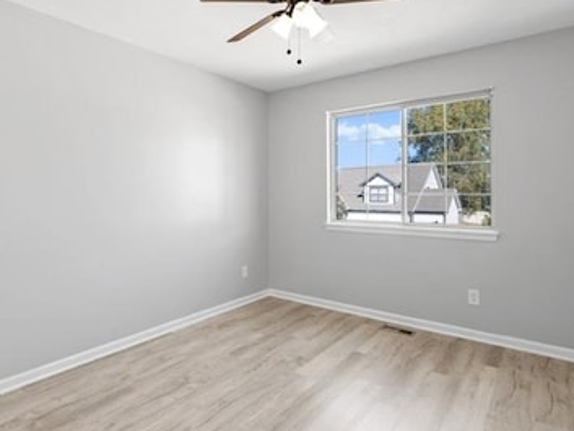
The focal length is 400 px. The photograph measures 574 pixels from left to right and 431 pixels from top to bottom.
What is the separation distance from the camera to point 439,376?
2839 mm

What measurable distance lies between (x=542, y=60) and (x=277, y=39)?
2001 mm

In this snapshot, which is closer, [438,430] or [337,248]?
[438,430]

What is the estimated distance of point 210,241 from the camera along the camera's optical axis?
3945 mm

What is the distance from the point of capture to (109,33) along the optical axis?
2820 mm

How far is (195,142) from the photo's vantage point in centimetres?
371

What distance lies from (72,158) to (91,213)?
42 cm

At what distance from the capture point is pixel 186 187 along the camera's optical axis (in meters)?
3.63

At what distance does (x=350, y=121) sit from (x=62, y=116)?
2.78 meters

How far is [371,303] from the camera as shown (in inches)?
160

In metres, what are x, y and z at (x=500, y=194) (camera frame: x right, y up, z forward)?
(1.68, 0.18, 3.42)

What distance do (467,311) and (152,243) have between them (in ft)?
8.86

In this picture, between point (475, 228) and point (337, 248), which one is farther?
point (337, 248)

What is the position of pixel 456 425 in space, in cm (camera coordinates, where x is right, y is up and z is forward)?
(87, -109, 228)

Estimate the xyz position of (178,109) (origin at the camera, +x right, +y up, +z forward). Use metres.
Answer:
(-1.00, 0.96, 3.51)

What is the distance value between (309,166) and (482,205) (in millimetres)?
1680

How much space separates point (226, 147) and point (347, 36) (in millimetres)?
1627

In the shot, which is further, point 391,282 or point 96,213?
point 391,282

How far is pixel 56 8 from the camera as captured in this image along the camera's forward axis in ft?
7.90

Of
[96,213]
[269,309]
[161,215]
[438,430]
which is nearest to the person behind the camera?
[438,430]

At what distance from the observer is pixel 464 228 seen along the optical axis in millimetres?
3595

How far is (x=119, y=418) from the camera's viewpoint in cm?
217

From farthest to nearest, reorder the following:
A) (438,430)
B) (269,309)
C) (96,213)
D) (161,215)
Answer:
(269,309), (161,215), (96,213), (438,430)
